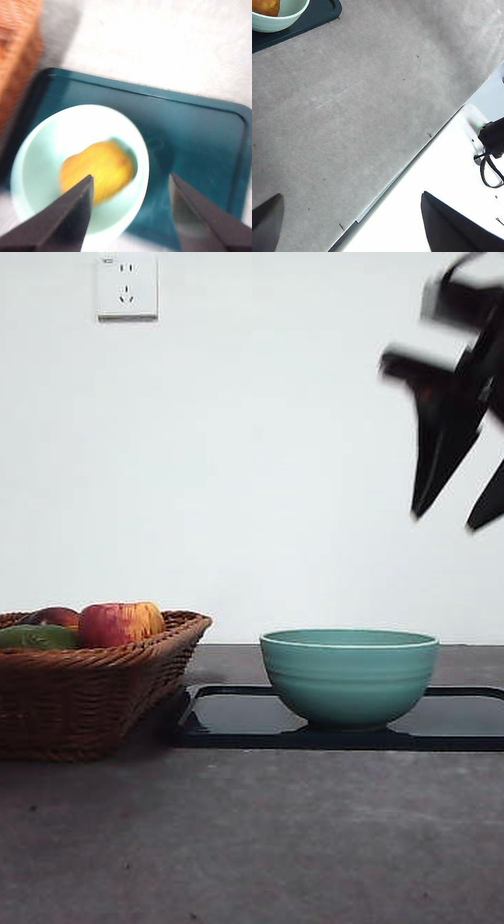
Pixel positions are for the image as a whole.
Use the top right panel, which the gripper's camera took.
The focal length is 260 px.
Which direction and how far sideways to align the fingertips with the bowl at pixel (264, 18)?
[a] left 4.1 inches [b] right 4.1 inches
a
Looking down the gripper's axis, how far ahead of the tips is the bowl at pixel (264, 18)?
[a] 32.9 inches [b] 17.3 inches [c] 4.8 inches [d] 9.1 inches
d
